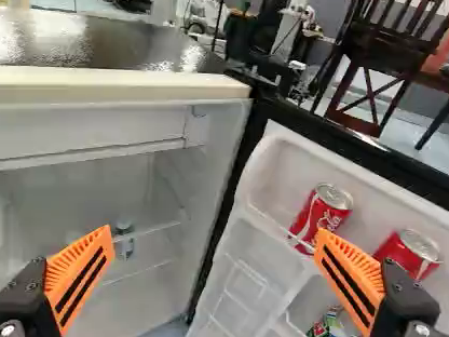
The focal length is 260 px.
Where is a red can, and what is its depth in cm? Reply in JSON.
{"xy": [327, 206], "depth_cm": 33.9}
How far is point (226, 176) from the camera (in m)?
0.511
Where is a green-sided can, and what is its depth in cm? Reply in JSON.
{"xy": [334, 333], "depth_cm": 41.1}
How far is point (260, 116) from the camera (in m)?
0.418
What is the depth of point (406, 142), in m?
2.787
